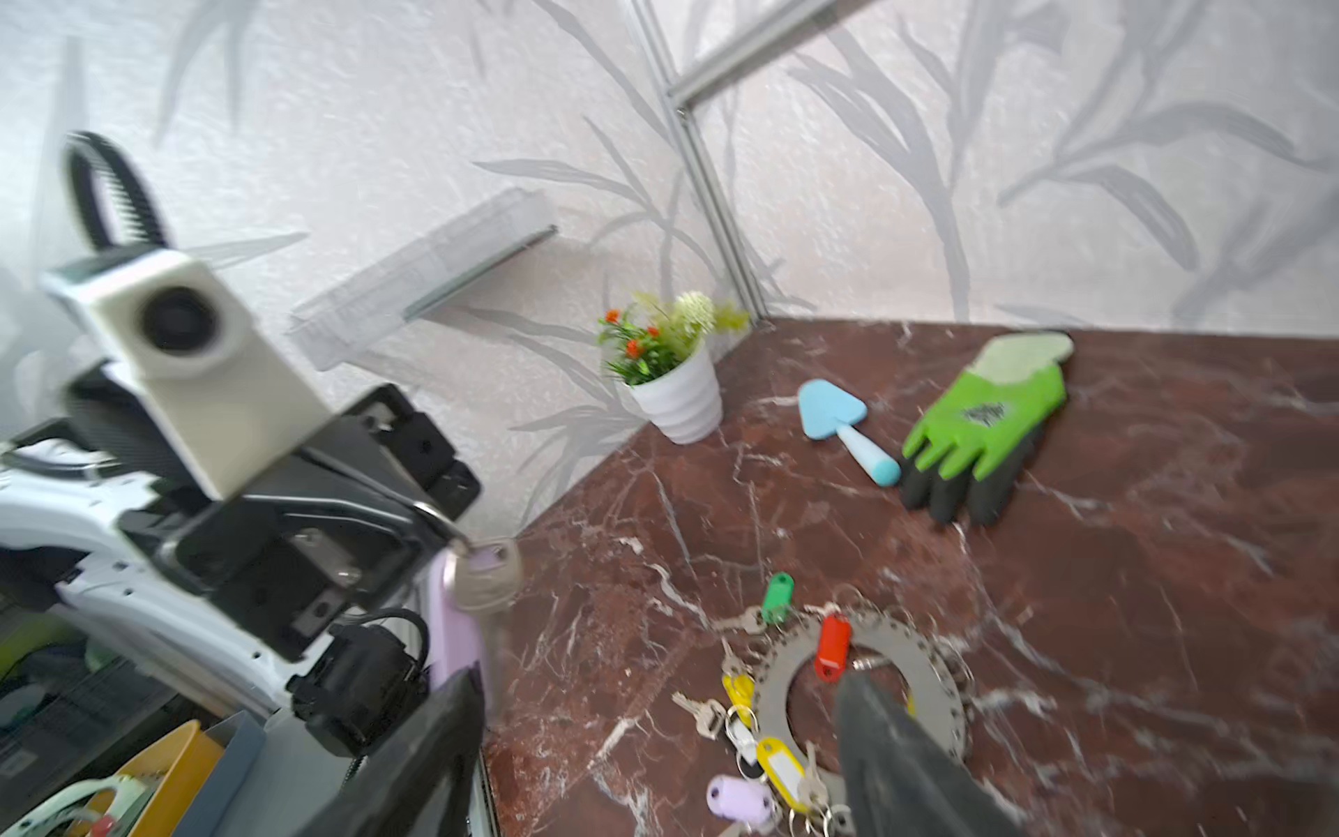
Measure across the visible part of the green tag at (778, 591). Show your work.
True size ≈ 4.5 cm
Opposite edges: (773, 624), (781, 573)
Size in the image = √((781 − 773)² + (624 − 573)²) = 52 px
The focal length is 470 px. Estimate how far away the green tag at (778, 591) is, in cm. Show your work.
Distance = focal length × true size / size in the image = 470 × 4.5 / 52 = 40.7 cm
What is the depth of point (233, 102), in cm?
56.2
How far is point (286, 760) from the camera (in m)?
0.584
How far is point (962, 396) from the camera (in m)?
0.484
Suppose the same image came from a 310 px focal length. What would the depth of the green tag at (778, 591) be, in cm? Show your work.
Distance = focal length × true size / size in the image = 310 × 4.5 / 52 = 26.8 cm
